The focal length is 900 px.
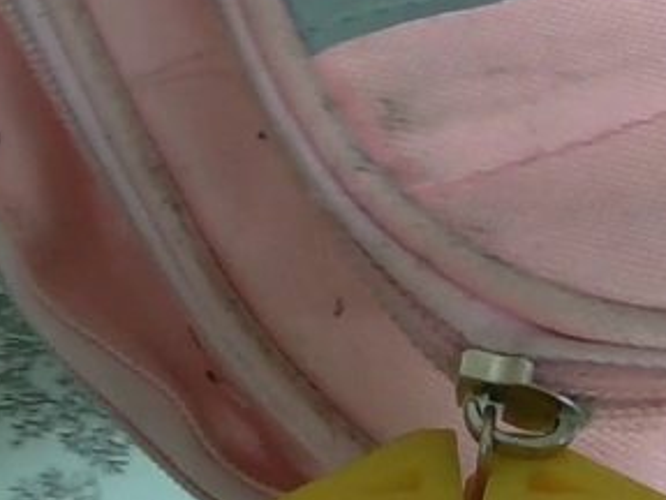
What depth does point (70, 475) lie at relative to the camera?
19.7 cm

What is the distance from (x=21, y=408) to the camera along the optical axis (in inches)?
7.78

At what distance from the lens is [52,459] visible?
0.197m

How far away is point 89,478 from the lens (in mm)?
196

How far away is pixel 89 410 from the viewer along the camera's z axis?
198mm

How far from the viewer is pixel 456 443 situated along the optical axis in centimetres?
8.9
